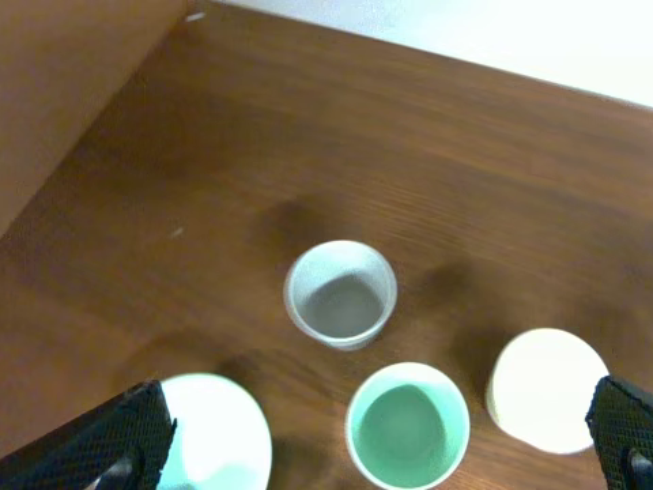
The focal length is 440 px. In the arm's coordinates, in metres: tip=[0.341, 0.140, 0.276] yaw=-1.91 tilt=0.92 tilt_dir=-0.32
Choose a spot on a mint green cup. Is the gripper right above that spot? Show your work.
Mint green cup: pixel (406, 423)
Going straight down, the gripper lands at: (385, 450)
Error right in the image ≈ 0.016 m
Error up in the image ≈ 0.020 m
Image right, in the arm's axes = (cos(yaw), sin(yaw)) = (cos(-1.91), sin(-1.91)) = (-0.333, -0.943)
Image up, in the arm's axes = (-sin(yaw), cos(yaw)) = (0.943, -0.333)
Move = error right · image right + error up · image up = 0.016 · (-0.333, -0.943) + 0.020 · (0.943, -0.333) = (0.014, -0.022) m
New position = tip + move = (0.341, 0.140) + (0.014, -0.022) = (0.355, 0.118) m
Length of the move = √(0.014² + (-0.022)²) = 0.026 m
Lined up (within 0.02 m)? 0.026 ≥ 0.02, so no
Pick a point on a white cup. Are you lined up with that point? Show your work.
White cup: pixel (548, 372)
Going straight down, the gripper lands at: (385, 450)
Error right in the image ≈ 0.109 m
Error up in the image ≈ 0.046 m
Image right, in the arm's axes = (cos(yaw), sin(yaw)) = (cos(-1.91), sin(-1.91)) = (-0.333, -0.943)
Image up, in the arm's axes = (-sin(yaw), cos(yaw)) = (0.943, -0.333)
Move = error right · image right + error up · image up = 0.109 · (-0.333, -0.943) + 0.046 · (0.943, -0.333) = (0.007, -0.118) m
New position = tip + move = (0.341, 0.140) + (0.007, -0.118) = (0.348, 0.022) m
Length of the move = √(0.007² + (-0.118)²) = 0.118 m
Lined up (within 0.02 m)? 0.118 ≥ 0.02, so no
